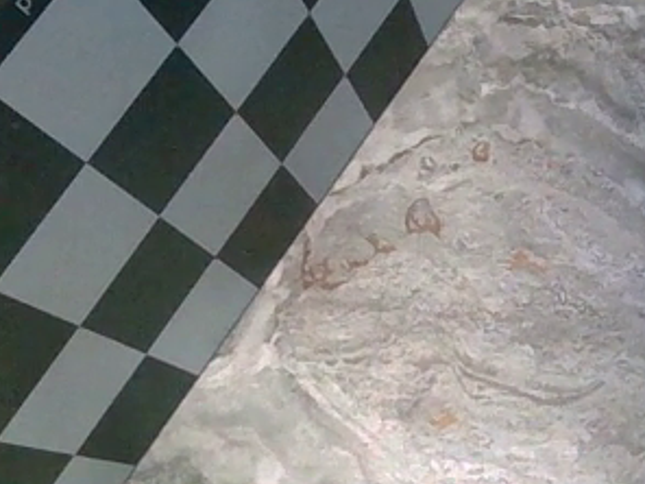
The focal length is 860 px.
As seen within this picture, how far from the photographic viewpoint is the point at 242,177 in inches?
11.30

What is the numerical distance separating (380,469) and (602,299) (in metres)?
0.10

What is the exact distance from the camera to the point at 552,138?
316 millimetres

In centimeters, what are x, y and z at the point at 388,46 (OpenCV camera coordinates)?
(2.5, -7.4, 31.9)

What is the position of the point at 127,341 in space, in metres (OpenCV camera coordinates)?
(-0.062, 0.032, 0.282)

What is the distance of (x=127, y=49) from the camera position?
218 millimetres

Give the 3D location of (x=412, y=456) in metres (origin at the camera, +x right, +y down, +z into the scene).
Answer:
(0.031, 0.073, 0.296)

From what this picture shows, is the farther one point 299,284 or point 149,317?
point 299,284

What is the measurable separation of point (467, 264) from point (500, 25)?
10.2 cm

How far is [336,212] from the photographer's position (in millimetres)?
335

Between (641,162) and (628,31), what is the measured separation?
0.06 meters

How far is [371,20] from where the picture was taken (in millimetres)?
302

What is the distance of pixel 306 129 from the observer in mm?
303

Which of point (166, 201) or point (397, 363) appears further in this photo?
point (397, 363)

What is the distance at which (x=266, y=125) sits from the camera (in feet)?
0.93

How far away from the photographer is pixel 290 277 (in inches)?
13.09

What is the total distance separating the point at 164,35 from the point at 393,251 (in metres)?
0.13

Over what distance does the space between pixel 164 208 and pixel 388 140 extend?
0.361 ft

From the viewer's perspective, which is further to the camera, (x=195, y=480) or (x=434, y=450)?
(x=195, y=480)

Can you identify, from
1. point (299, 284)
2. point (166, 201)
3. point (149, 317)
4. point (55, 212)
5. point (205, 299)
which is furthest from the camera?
point (299, 284)

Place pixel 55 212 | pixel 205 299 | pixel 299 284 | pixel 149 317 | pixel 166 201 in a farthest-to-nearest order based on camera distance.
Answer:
pixel 299 284
pixel 205 299
pixel 149 317
pixel 166 201
pixel 55 212

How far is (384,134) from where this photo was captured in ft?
1.11

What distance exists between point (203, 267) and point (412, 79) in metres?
0.12
